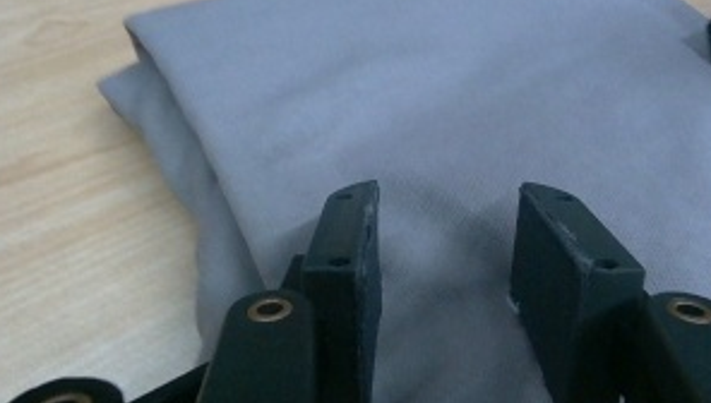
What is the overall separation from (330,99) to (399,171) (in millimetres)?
34

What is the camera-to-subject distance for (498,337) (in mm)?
98

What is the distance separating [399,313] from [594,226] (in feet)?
0.136

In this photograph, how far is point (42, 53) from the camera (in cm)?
19.5

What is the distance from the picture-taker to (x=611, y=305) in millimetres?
71

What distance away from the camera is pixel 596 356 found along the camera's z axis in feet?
0.239

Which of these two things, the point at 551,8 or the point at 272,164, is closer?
the point at 272,164

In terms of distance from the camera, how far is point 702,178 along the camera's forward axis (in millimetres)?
128

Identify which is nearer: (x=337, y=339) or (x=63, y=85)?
(x=337, y=339)

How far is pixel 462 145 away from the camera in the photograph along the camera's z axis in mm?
142

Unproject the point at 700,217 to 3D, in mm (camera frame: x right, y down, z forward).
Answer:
(84, 4, 120)

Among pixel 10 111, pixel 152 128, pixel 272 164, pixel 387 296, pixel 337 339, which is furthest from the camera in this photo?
pixel 10 111

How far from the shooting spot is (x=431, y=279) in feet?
0.357

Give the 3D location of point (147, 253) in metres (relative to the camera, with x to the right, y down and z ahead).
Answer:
(-0.058, 0.015, 0.153)

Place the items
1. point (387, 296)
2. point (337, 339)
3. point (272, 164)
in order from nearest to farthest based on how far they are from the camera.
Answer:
1. point (337, 339)
2. point (387, 296)
3. point (272, 164)

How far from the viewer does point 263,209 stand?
0.388ft

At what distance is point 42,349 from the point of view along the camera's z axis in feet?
0.448

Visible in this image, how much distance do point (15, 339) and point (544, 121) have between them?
0.503 feet

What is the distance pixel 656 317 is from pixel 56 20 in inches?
8.76

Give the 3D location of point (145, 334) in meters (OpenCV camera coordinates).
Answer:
(-0.054, 0.035, 0.140)

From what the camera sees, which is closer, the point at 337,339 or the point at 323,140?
the point at 337,339

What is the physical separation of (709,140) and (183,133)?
0.475 ft

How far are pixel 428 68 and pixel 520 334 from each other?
0.323ft
